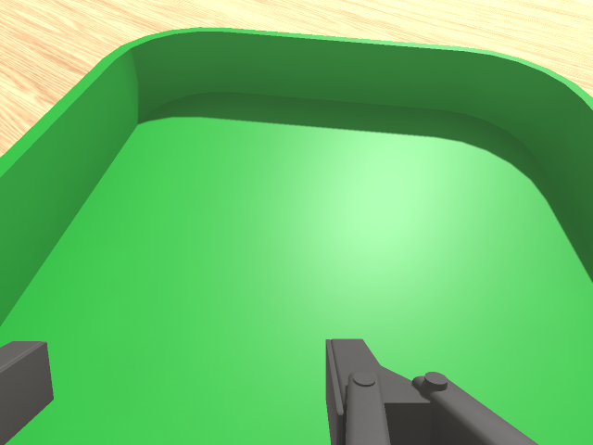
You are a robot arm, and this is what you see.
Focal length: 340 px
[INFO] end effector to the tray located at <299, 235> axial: 0.08 m
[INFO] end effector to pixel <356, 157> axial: 0.13 m
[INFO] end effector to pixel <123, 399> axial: 0.02 m
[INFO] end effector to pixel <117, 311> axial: 0.05 m
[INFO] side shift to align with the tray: 0.03 m right
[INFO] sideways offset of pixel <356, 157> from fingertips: 0.07 m right
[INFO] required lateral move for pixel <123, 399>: Left
